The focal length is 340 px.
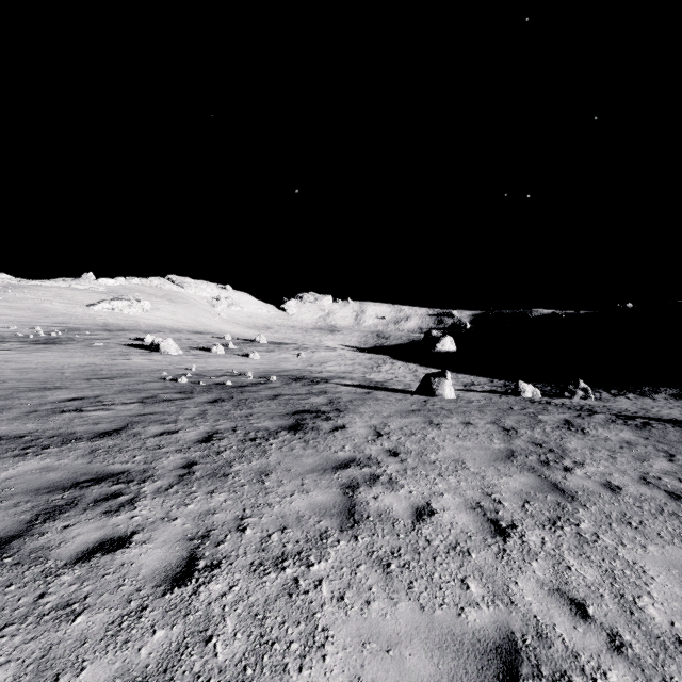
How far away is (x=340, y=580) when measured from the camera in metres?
3.64

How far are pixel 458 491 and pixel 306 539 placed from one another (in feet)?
9.83

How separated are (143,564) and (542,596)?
430cm

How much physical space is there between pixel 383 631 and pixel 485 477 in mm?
4274

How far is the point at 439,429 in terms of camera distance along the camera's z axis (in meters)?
9.56

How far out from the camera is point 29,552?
3684mm

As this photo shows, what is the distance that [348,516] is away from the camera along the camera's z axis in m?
4.88

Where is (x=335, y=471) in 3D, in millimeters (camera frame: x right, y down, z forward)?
(-109, 2422, 6328)

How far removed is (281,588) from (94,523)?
8.61 ft

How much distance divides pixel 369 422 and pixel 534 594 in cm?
625

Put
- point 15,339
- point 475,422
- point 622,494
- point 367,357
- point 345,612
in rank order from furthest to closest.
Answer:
point 367,357, point 15,339, point 475,422, point 622,494, point 345,612

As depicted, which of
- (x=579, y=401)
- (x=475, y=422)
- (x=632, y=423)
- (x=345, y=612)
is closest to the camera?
(x=345, y=612)

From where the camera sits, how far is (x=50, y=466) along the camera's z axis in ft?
18.8

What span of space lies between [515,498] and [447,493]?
1.19 metres

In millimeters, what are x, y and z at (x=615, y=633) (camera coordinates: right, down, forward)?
(2648, 2823, 3291)

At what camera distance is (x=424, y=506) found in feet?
17.5

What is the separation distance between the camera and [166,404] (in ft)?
34.7

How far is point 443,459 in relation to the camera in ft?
24.2

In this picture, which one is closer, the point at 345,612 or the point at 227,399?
the point at 345,612

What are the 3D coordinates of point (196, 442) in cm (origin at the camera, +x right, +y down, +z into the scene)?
(-308, 217, 728)

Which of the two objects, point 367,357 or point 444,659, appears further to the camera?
point 367,357

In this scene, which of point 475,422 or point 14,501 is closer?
point 14,501

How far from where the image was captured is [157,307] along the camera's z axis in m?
73.4
